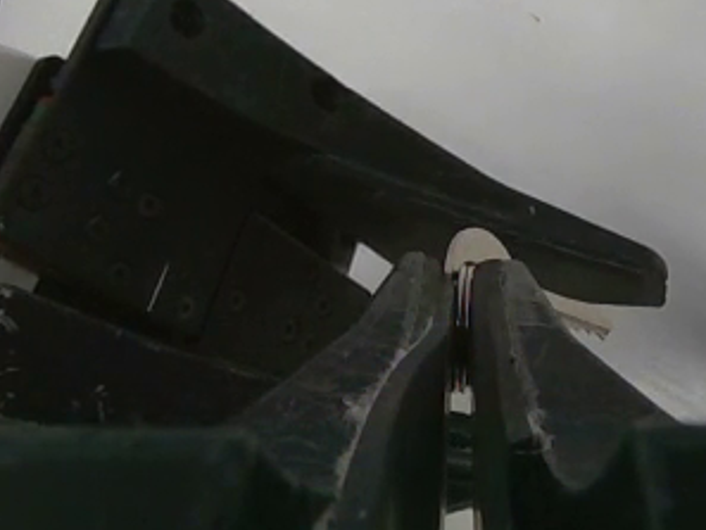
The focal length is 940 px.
How far does pixel (x=490, y=150) lie from the point of view of this shot? I need it in centimeters. Tell me briefly.
Answer: Around 35.3 centimetres.
I'd like the distance from the camera to pixel (x=559, y=136). I need it in centimeters. Tell me briefly.
Answer: The depth is 33.0 centimetres.
How far is pixel (x=488, y=307) from where the picture was taken? I need it in centimeters. Tell me briefly.
Answer: About 11.4 centimetres from the camera.
What's the range from the camera to pixel (x=502, y=381)? I need it in centimeters. Tell me briefly.
Answer: 9.1 centimetres, roughly.
Is it pixel (x=683, y=317) or pixel (x=345, y=55) that's closer to the camera? Tell me briefly.
Answer: The nearer one is pixel (x=683, y=317).
Work out how far pixel (x=101, y=295) is from the camera's viewpoint. I need it in centimeters. Tell me briefly.
Answer: Pixel (x=101, y=295) sits about 17.1 centimetres away.
In three-dimensional space, how far apart are pixel (x=502, y=381) and pixel (x=490, y=150)? I need it in centimeters. Tell me briefly.
Answer: Roughly 27.1 centimetres.
